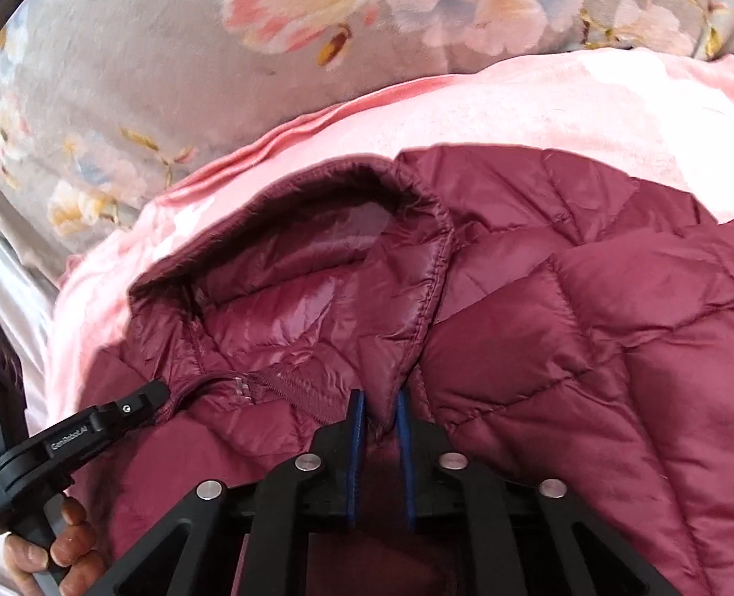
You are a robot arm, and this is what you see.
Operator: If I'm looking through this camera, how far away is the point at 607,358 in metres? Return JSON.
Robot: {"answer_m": 0.075}
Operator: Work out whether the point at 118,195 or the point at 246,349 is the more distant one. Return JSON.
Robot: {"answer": "point at 118,195"}
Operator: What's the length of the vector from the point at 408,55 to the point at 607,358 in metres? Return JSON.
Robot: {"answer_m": 0.342}
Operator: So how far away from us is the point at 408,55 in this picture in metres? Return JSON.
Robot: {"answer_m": 0.272}
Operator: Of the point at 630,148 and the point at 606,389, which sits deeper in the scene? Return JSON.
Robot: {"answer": "point at 630,148"}
